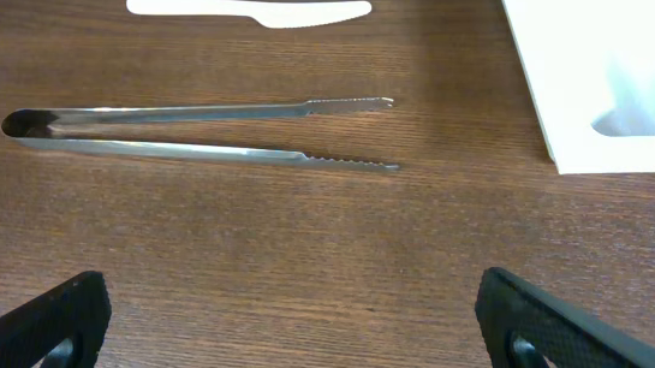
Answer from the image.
**Question:** In the left-right direction, how far is the pale plastic knife at pixel (279, 15) from the fingers?
**Answer:** Left: 0.011m

**Question:** What's the approach-axis offset to the pale plastic knife at pixel (279, 15) from the fingertips?
(A) 0.300m
(B) 0.609m
(C) 0.427m
(D) 0.210m
**Answer:** (D)

**Question:** In the wrist camera's image, what's the vertical gap between the pale plastic knife at pixel (279, 15) and the gripper's pointing direction?
(A) up: 0.039m
(B) down: 0.039m
**Answer:** (A)

